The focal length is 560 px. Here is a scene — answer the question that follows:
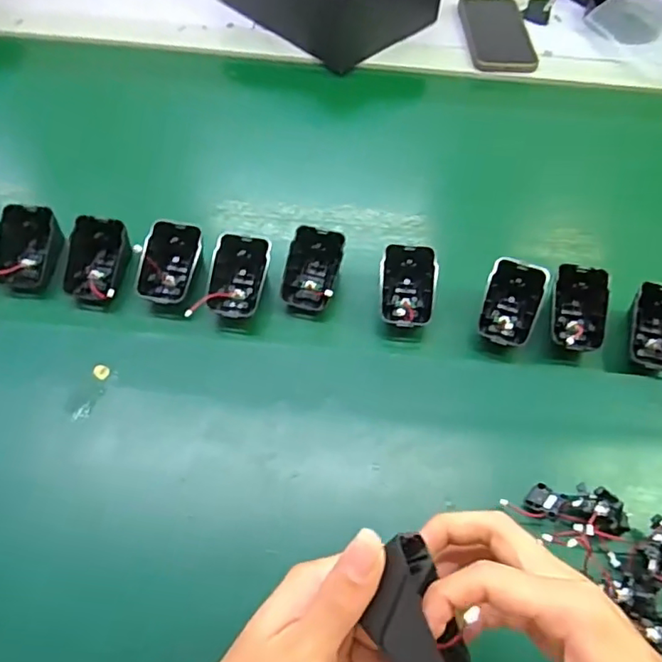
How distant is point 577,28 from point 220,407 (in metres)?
0.66

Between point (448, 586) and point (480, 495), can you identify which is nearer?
point (448, 586)

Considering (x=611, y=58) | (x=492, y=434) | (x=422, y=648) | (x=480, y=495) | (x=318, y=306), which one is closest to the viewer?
(x=422, y=648)

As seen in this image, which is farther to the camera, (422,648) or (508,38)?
(508,38)

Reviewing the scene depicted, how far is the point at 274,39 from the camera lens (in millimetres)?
704

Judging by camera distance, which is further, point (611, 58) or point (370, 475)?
point (611, 58)

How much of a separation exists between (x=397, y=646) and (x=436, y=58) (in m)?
0.65

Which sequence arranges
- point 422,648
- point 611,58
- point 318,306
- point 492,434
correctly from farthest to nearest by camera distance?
point 611,58 → point 318,306 → point 492,434 → point 422,648

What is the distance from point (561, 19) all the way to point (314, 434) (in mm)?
665

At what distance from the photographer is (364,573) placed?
232 millimetres

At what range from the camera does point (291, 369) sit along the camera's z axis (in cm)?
45.4

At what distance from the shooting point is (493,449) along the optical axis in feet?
1.35

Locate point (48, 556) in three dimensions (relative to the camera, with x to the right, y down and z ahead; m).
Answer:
(-0.190, 0.152, 0.380)

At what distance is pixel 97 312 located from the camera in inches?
18.90

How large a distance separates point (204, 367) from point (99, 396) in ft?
0.26

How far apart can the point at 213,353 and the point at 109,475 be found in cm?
12.1

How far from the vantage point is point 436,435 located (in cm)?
42.2

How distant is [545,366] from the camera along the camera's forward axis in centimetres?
46.7

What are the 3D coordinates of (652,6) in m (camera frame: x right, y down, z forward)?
(0.411, -0.414, 0.717)

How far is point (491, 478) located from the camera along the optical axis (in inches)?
15.46

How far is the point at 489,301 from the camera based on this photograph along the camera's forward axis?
46.1cm

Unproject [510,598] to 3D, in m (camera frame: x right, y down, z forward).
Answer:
(0.077, 0.114, 0.234)

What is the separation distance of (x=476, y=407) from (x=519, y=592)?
0.719 ft
